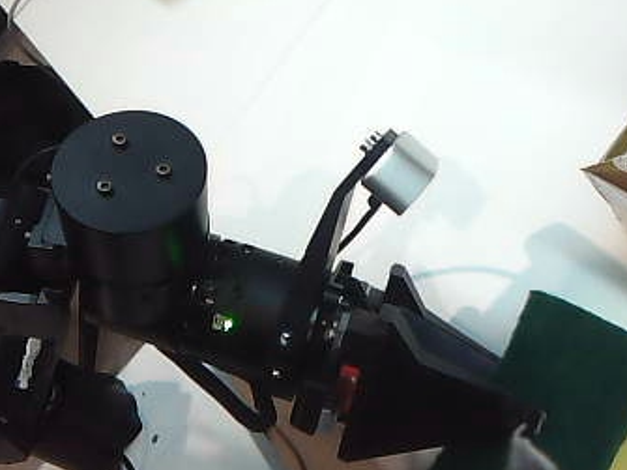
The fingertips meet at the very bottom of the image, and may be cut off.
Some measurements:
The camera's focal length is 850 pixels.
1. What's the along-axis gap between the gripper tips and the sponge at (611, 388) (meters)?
0.176 m
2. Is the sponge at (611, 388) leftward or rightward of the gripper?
right
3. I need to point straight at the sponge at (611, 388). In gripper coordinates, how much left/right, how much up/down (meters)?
0.128 m right; 0.187 m down
